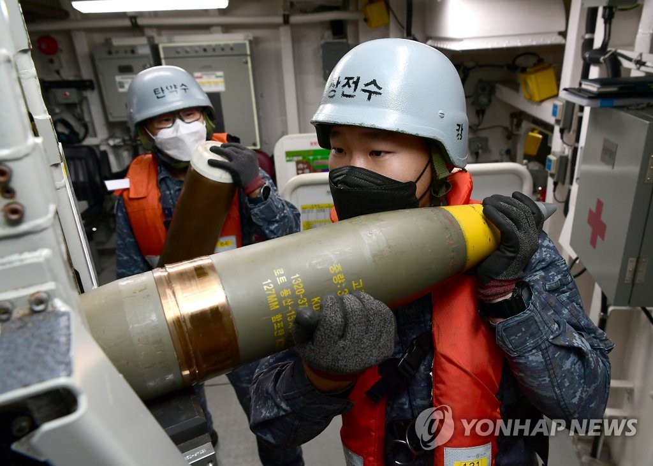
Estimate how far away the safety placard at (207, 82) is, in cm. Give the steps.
Edge pixels: (193, 75), (224, 75)
Physical span ≈ 30.8 cm
Apparent span = 224 − 193 = 31 px
Focal length ≈ 420 px
Distance from the camera = focal length × physical span ÷ apparent span = 420 × 30.8 ÷ 31 = 417.3 cm
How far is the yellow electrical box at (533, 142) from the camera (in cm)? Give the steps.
Edge pixels: (537, 129), (527, 156)
Physical span ≈ 22.2 cm
Apparent span = √((537 − 527)² + (156 − 129)²) = 29 px
Distance from the camera = focal length × physical span ÷ apparent span = 420 × 22.2 ÷ 29 = 321.5 cm
